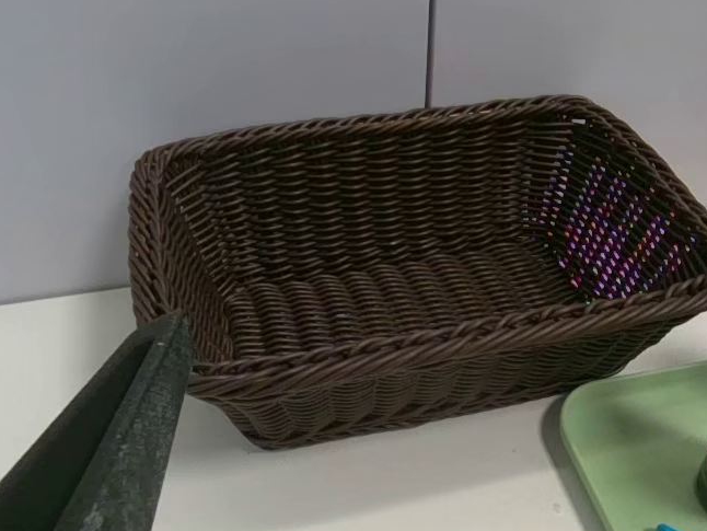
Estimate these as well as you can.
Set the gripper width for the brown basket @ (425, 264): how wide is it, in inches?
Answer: Looks like 7 in.
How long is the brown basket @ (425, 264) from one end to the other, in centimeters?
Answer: It's about 30 cm long.
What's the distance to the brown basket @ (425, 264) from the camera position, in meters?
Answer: It's about 0.49 m away.
